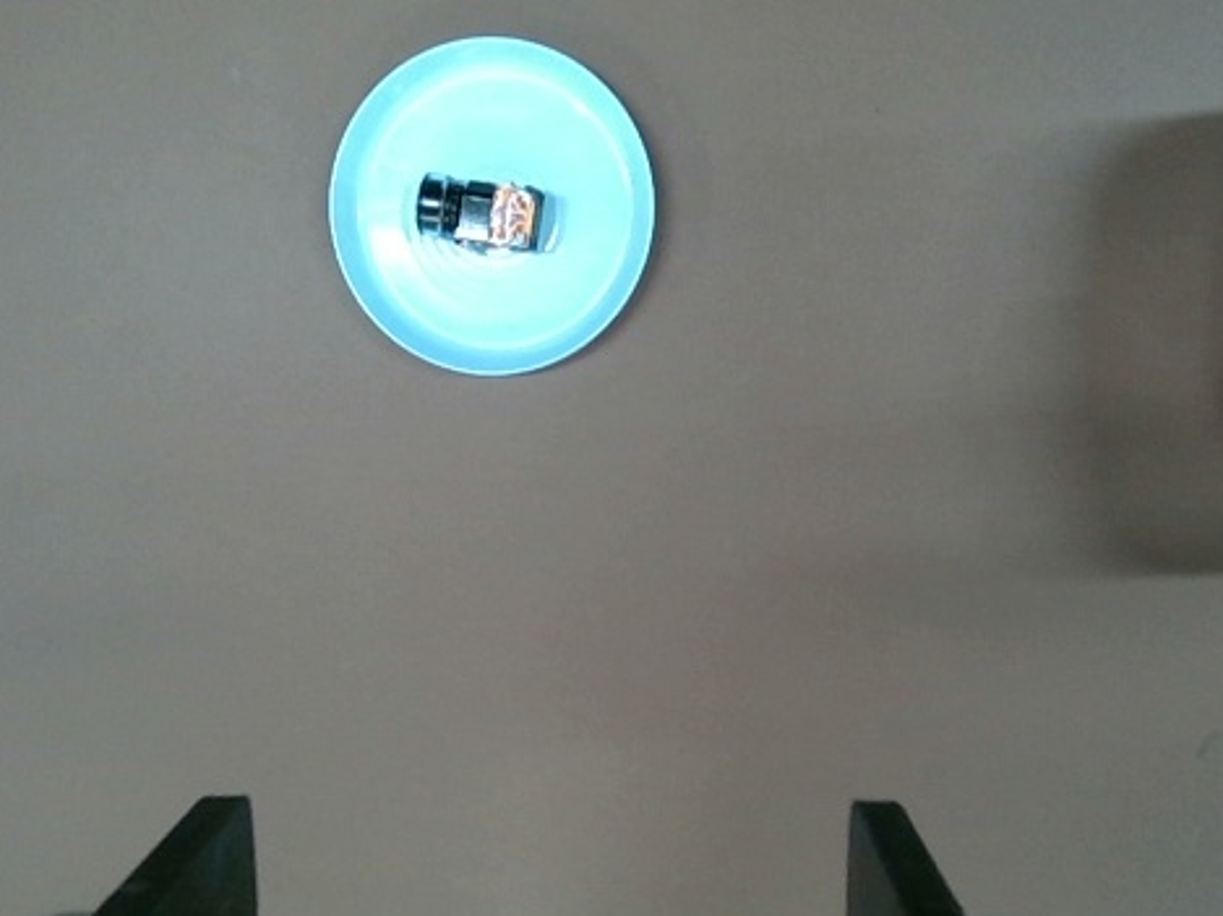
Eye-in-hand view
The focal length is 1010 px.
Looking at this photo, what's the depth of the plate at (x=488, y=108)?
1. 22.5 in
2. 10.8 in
1. 22.5 in
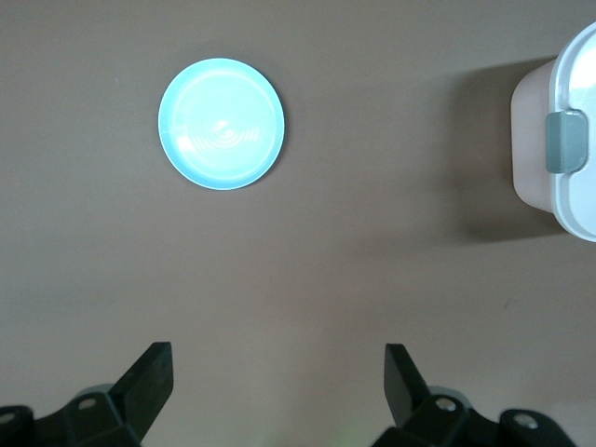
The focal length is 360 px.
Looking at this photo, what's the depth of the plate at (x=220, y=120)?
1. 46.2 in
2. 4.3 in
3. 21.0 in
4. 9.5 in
3. 21.0 in
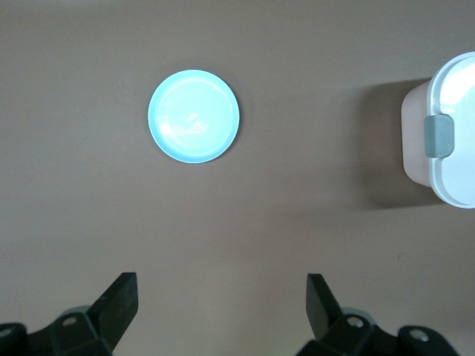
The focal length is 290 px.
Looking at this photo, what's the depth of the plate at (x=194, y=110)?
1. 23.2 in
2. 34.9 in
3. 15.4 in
1. 23.2 in
